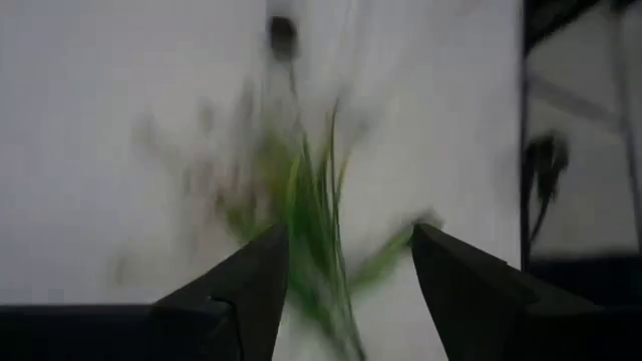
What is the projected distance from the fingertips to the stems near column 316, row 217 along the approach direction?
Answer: About 20.3 centimeters.
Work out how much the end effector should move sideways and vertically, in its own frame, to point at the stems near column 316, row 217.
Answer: Go 1.8 centimeters to the left and 9.0 centimeters down.
